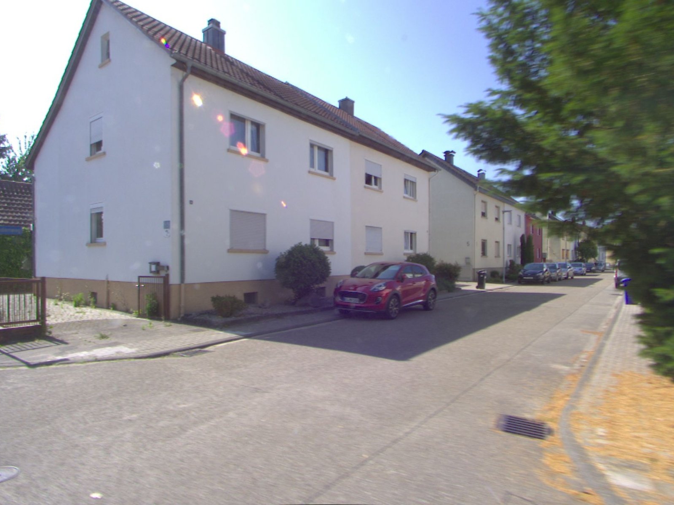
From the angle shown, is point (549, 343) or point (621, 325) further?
point (621, 325)

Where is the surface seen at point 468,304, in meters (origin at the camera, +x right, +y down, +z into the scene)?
(4.88, 1.88, 15.51)

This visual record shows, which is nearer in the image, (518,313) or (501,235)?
(518,313)

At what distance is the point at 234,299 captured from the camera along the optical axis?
10496 mm

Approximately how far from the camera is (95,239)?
13.3m

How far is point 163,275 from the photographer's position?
10684 millimetres

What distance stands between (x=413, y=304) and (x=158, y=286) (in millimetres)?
7246

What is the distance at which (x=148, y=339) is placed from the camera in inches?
318

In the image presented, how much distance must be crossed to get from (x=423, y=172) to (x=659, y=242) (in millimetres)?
19329

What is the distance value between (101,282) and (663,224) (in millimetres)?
13787

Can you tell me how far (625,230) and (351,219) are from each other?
1316 centimetres

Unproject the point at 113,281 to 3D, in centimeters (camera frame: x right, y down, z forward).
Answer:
(-676, 85, 1231)

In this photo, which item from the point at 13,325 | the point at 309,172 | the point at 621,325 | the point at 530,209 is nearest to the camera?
the point at 530,209

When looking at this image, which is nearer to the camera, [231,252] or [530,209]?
[530,209]

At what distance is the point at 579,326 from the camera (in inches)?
416

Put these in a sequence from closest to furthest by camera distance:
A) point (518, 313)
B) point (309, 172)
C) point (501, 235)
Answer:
point (518, 313) → point (309, 172) → point (501, 235)

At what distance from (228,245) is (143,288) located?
2.56 metres

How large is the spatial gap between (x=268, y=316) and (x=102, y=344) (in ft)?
13.2

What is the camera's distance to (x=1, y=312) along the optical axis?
28.4 ft

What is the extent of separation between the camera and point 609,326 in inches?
431

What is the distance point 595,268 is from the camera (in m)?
60.0

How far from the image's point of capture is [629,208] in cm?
359

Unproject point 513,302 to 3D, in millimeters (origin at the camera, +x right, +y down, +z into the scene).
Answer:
(6789, 1869, 16130)
